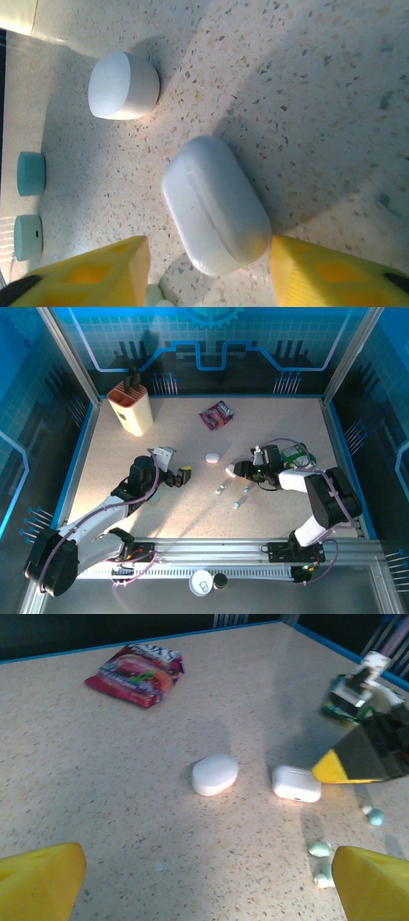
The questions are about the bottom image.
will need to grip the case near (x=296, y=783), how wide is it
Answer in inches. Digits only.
1.6
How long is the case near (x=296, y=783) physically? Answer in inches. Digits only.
2.3
